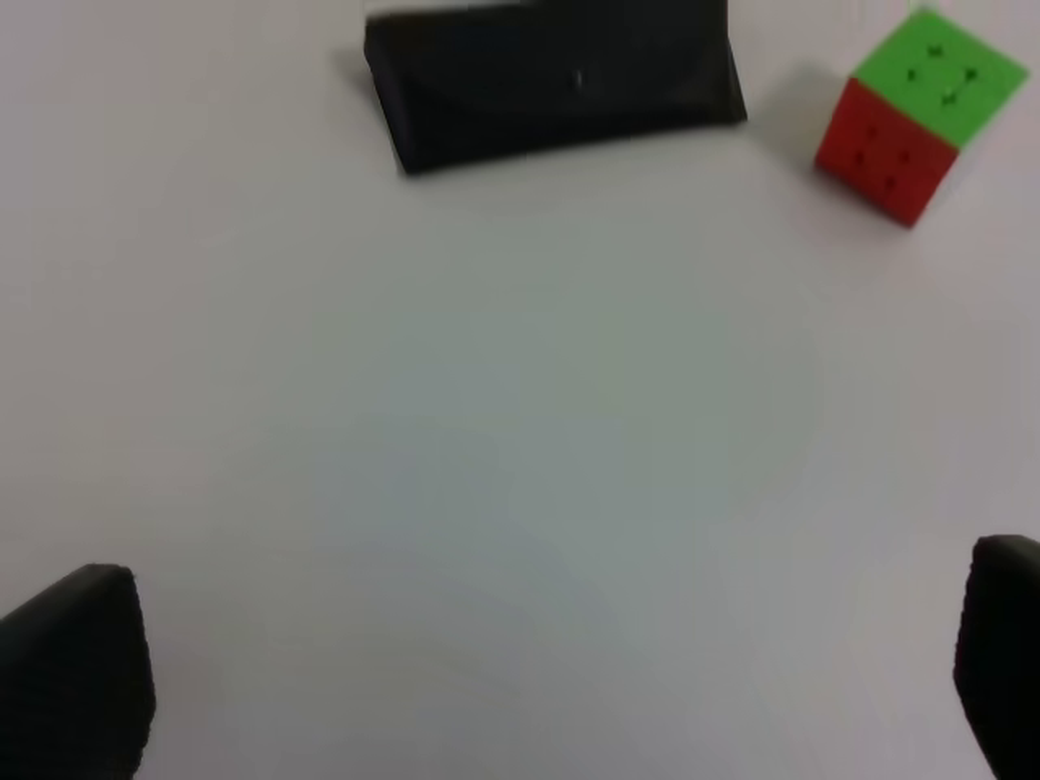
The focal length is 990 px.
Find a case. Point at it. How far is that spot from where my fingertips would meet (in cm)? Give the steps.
Where the fingertips would meet: at (555, 622), depth ≈ 12.0 cm
Case: at (554, 83), depth ≈ 40.6 cm
Forward = object depth - fingertip depth = 40.6 - 12.0 = 28.6 cm
Right of the fingertips ≈ 0.9 cm
Down from the fingertips ≈ -15.4 cm
Straight-line distance = sqrt(forward^2 + right^2 + down^2) = sqrt(28.6^2 + 0.9^2 + (-15.4)^2) = 32.5 cm
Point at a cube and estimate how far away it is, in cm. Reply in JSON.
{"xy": [920, 109], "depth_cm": 36.3}
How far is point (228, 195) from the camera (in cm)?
40.2
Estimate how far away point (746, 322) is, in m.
0.38
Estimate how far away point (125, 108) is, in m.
0.42
